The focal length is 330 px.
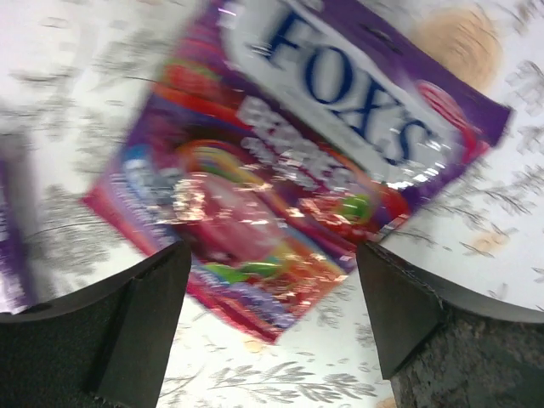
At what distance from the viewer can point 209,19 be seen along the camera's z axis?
0.12m

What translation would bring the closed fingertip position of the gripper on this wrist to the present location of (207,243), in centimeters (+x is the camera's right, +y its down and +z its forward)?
(-3.3, -0.1, 1.6)

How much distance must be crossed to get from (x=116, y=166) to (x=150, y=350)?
3.58 inches

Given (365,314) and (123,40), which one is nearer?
(123,40)

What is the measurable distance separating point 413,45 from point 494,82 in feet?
0.13

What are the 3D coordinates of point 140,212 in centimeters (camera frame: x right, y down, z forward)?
(-6.6, 0.2, 16.3)

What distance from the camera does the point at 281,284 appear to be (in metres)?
0.17

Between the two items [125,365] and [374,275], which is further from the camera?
[374,275]

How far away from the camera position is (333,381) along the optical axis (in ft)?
0.70

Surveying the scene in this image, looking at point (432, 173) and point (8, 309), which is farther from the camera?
point (8, 309)

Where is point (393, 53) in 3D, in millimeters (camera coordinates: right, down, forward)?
(46, -60, 128)

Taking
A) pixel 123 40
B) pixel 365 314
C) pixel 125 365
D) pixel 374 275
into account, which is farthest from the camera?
pixel 365 314

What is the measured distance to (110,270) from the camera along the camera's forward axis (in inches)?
8.19

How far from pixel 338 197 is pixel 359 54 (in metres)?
0.06

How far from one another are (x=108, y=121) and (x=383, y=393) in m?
0.23

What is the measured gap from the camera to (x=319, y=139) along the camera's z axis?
13.3 cm

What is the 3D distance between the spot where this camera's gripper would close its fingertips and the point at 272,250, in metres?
0.01

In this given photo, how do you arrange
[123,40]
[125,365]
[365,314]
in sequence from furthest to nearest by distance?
[365,314], [123,40], [125,365]

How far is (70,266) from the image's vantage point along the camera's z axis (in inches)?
8.32

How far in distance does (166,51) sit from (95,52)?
0.04 m

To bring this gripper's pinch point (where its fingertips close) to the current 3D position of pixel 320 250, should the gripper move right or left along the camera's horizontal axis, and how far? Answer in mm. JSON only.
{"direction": "right", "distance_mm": 22}

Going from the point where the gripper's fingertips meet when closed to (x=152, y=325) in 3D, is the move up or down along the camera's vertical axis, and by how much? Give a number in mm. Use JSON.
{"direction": "down", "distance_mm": 18}

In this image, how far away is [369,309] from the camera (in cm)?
13.3

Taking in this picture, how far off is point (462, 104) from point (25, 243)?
0.26 meters

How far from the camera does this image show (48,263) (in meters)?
0.21

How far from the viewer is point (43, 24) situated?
161 millimetres

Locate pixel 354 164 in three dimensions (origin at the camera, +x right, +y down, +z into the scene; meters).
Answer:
(0.033, -0.018, 0.136)
